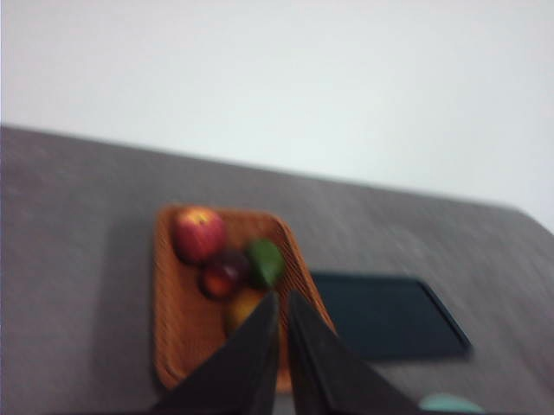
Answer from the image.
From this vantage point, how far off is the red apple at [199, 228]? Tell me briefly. The estimated depth of the red apple at [199, 228] from the camera is 51.4 centimetres.
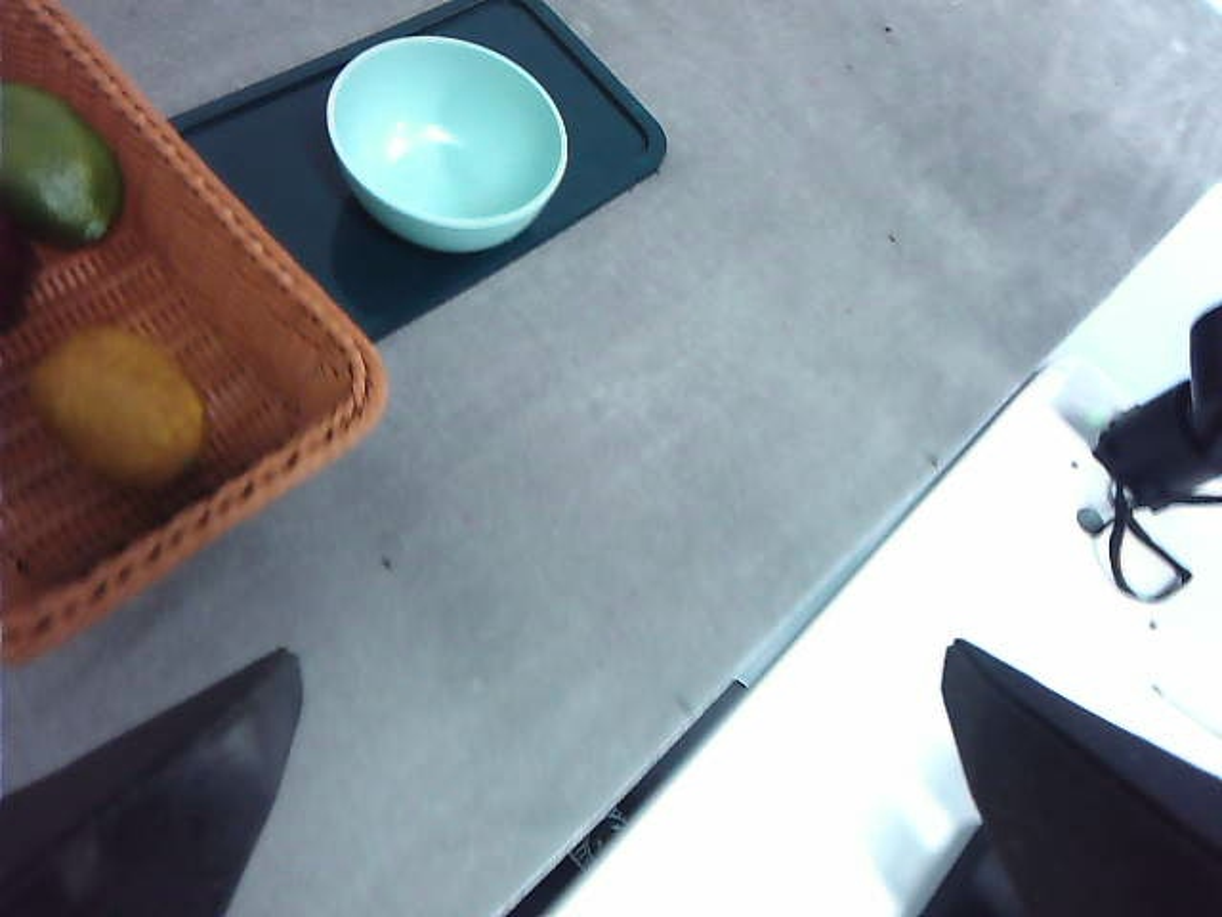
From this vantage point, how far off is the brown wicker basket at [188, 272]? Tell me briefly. The estimated depth of the brown wicker basket at [188, 272] from the camera is 41.3 centimetres.
